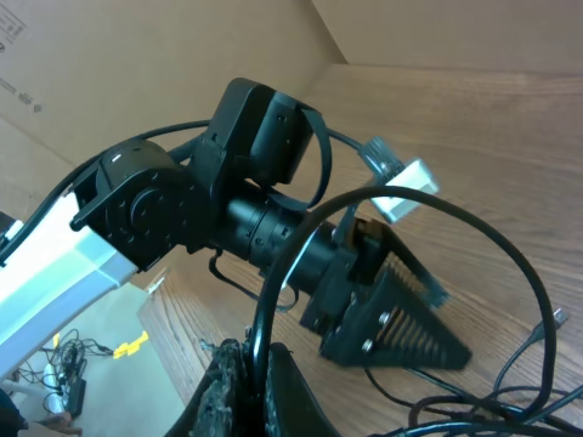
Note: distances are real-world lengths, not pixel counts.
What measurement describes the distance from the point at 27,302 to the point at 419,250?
51.8 centimetres

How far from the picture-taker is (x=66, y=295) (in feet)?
0.79

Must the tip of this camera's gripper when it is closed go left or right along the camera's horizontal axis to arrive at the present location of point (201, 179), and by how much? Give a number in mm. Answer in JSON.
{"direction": "left", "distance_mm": 58}

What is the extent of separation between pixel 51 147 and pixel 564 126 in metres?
0.87

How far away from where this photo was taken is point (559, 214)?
1.722 ft

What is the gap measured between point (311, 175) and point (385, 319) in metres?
0.63

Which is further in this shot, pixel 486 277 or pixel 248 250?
pixel 486 277

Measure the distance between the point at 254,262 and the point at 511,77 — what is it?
621 mm

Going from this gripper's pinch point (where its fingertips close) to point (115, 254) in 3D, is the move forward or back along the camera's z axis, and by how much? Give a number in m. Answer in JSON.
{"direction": "forward", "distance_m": 0.146}

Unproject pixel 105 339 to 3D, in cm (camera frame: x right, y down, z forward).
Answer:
(-126.4, 82.1, 258.3)

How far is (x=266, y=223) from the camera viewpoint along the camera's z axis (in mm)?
284

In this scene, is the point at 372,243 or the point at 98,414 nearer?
the point at 372,243

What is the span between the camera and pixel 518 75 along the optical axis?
0.68 metres

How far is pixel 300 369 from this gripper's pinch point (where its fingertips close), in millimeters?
554

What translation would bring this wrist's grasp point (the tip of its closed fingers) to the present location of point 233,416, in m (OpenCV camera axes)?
(-0.002, -0.004, -0.034)

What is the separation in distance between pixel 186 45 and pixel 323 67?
38.3 cm

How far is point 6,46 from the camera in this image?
641mm

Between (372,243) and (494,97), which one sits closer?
(372,243)

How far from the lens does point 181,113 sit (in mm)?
864

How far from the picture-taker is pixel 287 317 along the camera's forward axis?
0.68 metres

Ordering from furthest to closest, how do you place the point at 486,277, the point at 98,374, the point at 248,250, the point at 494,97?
the point at 98,374
the point at 494,97
the point at 486,277
the point at 248,250

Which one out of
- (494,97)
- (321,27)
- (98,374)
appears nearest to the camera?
(494,97)

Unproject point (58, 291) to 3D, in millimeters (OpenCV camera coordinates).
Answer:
(-145, 46, 236)

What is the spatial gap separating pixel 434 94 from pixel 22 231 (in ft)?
2.40

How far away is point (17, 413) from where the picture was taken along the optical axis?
316 mm

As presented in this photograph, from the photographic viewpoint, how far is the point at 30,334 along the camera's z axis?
0.782 feet

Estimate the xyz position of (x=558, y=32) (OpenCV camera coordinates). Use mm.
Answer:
(378, -265, 582)
